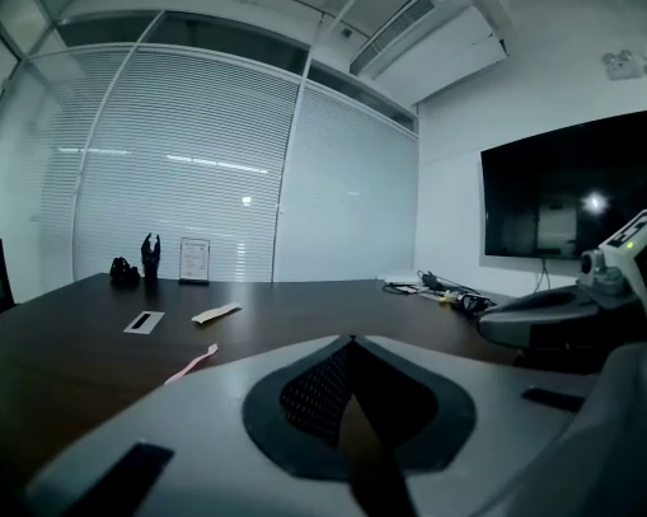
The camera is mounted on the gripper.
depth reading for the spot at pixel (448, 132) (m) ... 1.3
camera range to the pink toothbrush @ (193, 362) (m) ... 0.4
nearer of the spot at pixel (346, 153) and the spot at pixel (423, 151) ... spot at pixel (346, 153)
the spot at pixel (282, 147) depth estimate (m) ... 1.2
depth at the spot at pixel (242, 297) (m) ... 0.9
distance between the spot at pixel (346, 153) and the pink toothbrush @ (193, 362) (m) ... 1.5
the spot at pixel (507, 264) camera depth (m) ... 0.9
